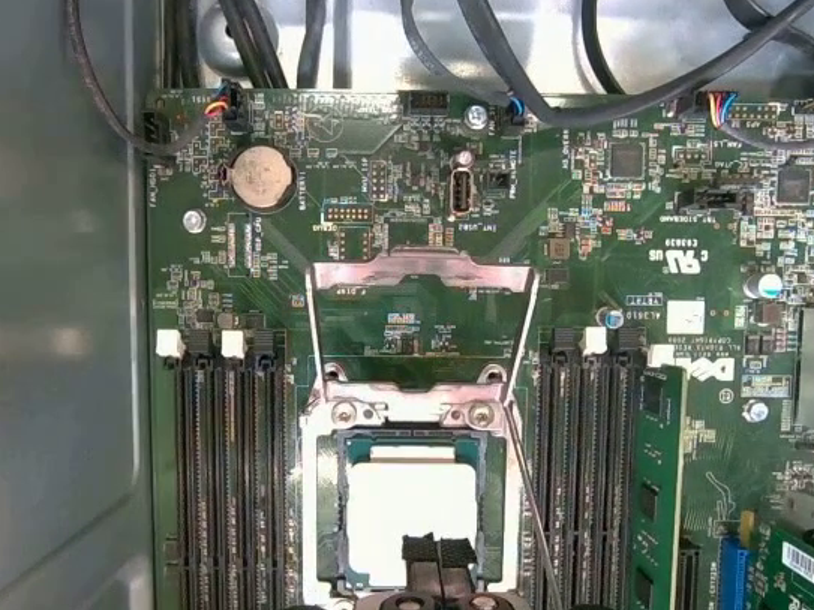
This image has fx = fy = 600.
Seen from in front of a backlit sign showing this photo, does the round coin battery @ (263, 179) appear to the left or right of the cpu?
Left.
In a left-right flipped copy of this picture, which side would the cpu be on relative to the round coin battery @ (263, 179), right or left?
Left.
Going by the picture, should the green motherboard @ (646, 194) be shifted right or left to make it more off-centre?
Right.
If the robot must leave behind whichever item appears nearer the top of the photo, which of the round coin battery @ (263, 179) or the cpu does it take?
The cpu.
